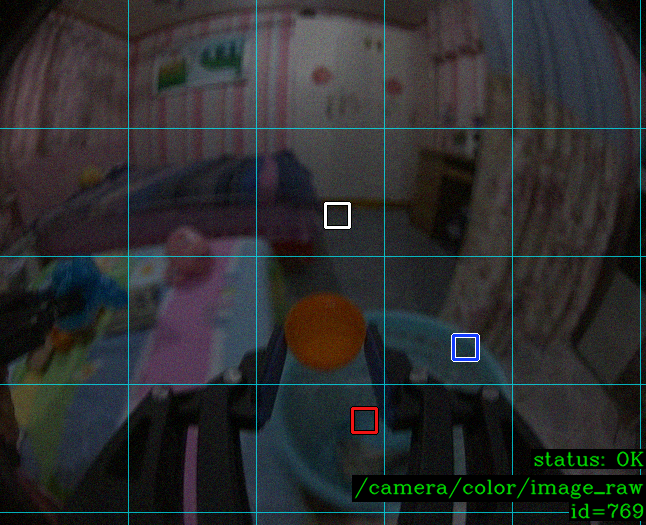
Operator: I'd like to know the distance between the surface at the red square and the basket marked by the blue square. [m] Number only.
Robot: 0.22
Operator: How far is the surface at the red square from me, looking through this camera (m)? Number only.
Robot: 0.37
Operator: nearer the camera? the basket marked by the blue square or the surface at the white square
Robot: basket marked by the blue square
